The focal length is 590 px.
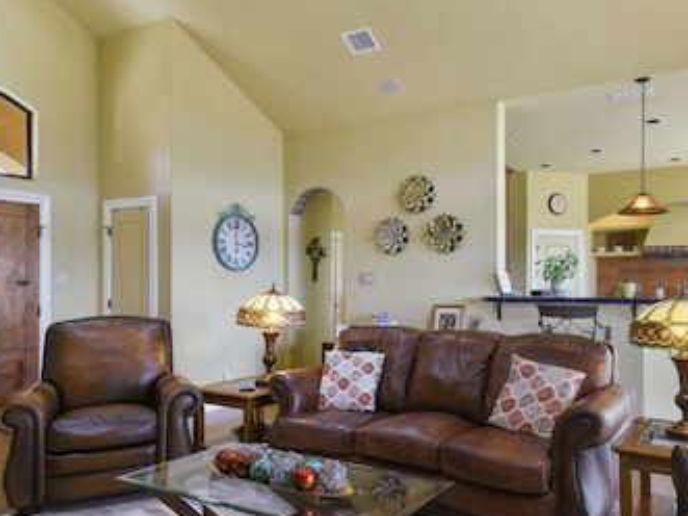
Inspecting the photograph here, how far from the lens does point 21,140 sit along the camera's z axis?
610 cm

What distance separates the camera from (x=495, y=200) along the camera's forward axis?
5.72m

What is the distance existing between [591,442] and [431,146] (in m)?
4.18

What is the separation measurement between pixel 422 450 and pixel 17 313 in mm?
4528

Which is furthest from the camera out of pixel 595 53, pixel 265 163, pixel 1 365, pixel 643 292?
pixel 643 292

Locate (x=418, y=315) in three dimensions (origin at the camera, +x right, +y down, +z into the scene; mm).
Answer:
(815, 607, 6204)

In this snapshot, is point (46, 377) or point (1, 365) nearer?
point (46, 377)

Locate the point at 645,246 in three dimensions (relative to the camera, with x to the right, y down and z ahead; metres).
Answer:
(4.68, -0.18, 8.72)

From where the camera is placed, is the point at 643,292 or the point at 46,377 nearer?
the point at 46,377

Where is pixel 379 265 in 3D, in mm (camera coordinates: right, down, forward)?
(419, 84, 6556)

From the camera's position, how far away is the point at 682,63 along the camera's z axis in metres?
4.74

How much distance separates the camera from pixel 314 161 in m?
7.07

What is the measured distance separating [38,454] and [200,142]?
3.70 metres

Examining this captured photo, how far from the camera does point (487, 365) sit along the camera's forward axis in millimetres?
3482

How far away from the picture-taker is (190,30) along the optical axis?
6.19 m

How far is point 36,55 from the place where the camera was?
617 cm

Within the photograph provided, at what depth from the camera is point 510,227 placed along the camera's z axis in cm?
879

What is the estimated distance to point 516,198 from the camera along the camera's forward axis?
8.66 metres

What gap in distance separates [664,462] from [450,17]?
392 centimetres

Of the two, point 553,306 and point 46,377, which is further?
point 553,306

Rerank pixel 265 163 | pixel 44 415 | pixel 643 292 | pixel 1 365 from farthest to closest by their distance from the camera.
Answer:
pixel 643 292 → pixel 265 163 → pixel 1 365 → pixel 44 415

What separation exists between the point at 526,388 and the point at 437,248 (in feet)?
10.1

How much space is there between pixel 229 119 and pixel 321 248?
93.1 inches
